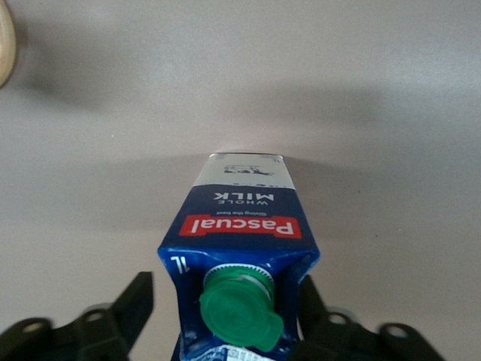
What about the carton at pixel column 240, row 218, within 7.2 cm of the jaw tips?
yep
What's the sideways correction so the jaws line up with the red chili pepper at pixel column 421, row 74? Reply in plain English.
I can't answer that: there isn't a red chili pepper in the photo.
